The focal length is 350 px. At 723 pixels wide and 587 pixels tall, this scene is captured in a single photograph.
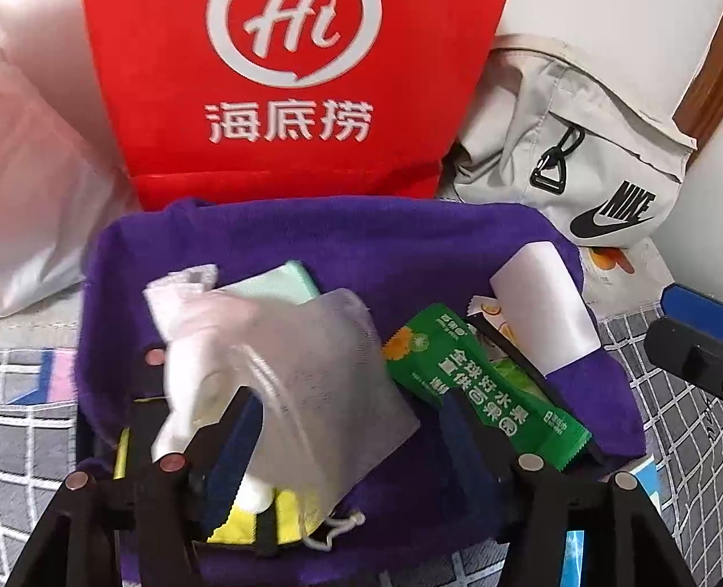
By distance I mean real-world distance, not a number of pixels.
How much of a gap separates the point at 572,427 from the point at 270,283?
7.43 inches

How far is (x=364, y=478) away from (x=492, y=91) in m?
0.286

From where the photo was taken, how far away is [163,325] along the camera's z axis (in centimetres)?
17.9

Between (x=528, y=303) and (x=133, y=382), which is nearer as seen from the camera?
(x=133, y=382)

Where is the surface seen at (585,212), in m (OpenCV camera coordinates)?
(0.206, -0.076, 0.267)

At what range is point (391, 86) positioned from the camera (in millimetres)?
174

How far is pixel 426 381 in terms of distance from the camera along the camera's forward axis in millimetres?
187

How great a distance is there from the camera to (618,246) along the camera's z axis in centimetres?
32.3

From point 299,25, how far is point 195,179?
12.1 centimetres

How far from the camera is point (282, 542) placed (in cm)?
12.2

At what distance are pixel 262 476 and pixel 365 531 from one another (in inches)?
2.39

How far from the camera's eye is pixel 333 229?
23.4 centimetres

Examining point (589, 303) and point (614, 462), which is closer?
point (614, 462)

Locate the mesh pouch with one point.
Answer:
(311, 364)

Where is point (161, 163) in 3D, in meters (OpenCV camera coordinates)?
(-0.129, -0.086, 0.188)

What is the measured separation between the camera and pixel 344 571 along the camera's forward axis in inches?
4.61

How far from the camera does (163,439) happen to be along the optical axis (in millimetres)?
102

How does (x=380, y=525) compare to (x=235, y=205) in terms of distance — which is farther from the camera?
(x=235, y=205)
